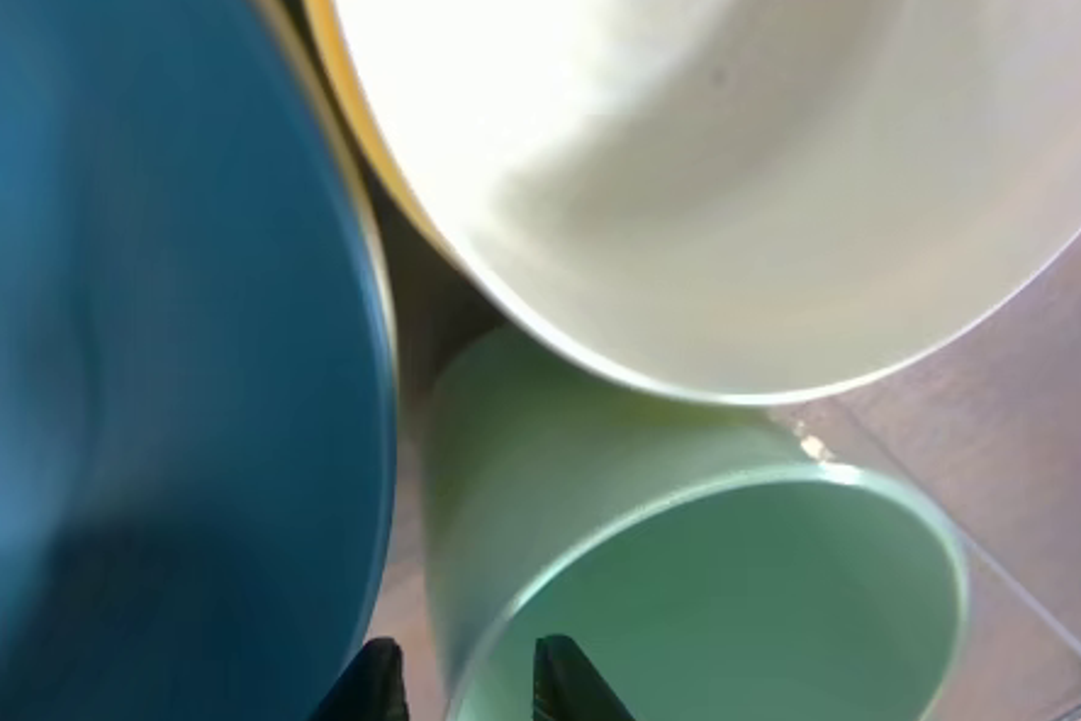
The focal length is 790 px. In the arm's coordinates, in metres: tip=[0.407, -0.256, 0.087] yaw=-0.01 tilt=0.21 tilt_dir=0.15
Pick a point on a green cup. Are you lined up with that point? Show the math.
Green cup: at (748, 571)
Going straight down, the gripper lands at: (392, 391)
Gap right in the picture ~ 0.062 m
Gap up in the picture ~ -0.022 m
Picture right, in the arm's axes = (cos(yaw), sin(yaw)) = (cos(-0.01), sin(-0.01)) = (1.000, -0.010)
Picture up, in the arm's axes = (-sin(yaw), cos(yaw)) = (0.010, 1.000)
Move = gap right * picture right + gap up * picture up = 0.062 * (1.000, -0.010) + (-0.022) * (0.010, 1.000) = (0.062, -0.023) m
Target = tip + move = (0.407, -0.256) + (0.062, -0.023) = (0.469, -0.279) m
Length of the move = sqrt(0.062**2 + (-0.023)**2) = 0.066 m
Lined up (within 0.02 m)? 0.066 >= 0.02, so no
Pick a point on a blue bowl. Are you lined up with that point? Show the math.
Blue bowl: at (45, 364)
Going straight down, the gripper lands at: (392, 391)
Gap right in the picture ~ -0.061 m
Gap up in the picture ~ 0.019 m
Picture right, in the arm's axes = (cos(yaw), sin(yaw)) = (cos(-0.01), sin(-0.01)) = (1.000, -0.010)
Picture up, in the arm's axes = (-sin(yaw), cos(yaw)) = (0.010, 1.000)
Move = gap right * picture right + gap up * picture up = -0.061 * (1.000, -0.010) + 0.019 * (0.010, 1.000) = (-0.061, 0.020) m
Target = tip + move = (0.407, -0.256) + (-0.061, 0.020) = (0.346, -0.236) m
Length of the move = sqrt((-0.061)**2 + 0.020**2) = 0.064 m
Lined up (within 0.02 m)? 0.064 >= 0.02, so no
